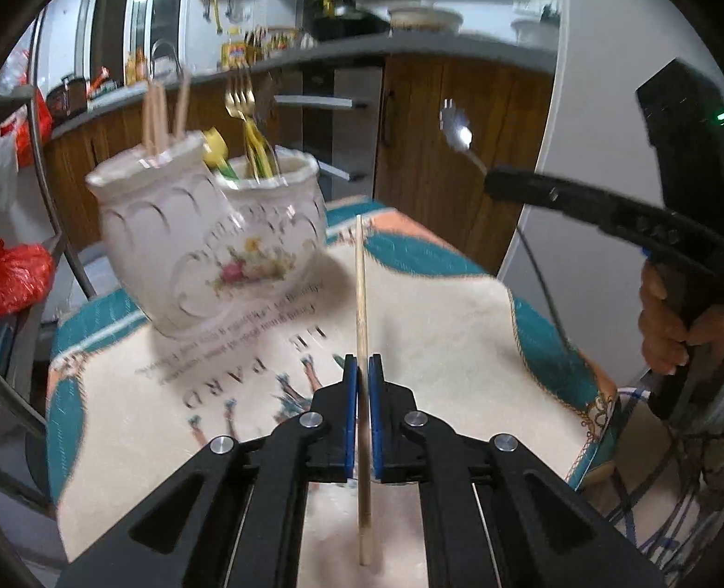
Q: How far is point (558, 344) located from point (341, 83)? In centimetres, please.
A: 80.0cm
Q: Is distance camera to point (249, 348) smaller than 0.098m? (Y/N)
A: N
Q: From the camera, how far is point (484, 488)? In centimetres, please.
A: 6.0cm
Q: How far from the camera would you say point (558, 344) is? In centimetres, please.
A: 20.0cm
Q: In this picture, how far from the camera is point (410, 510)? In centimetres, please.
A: 11.3cm
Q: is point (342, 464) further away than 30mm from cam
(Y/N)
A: Y
